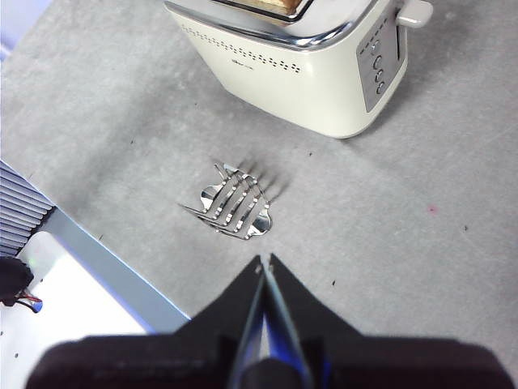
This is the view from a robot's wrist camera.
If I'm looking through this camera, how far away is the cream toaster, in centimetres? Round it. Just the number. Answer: 33
